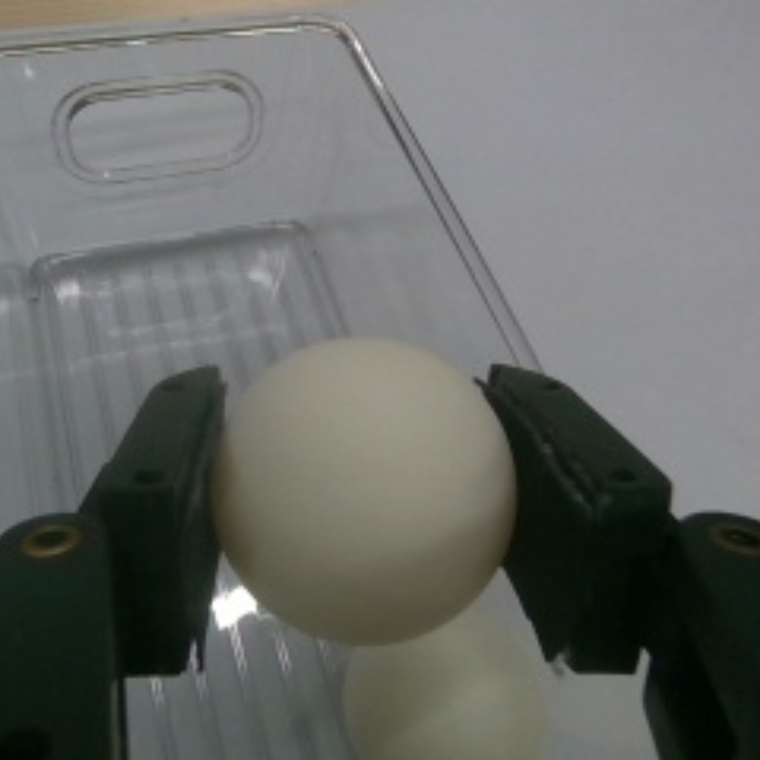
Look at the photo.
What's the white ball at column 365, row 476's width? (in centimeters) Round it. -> 4 cm.
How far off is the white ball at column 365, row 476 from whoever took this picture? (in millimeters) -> 68 mm.
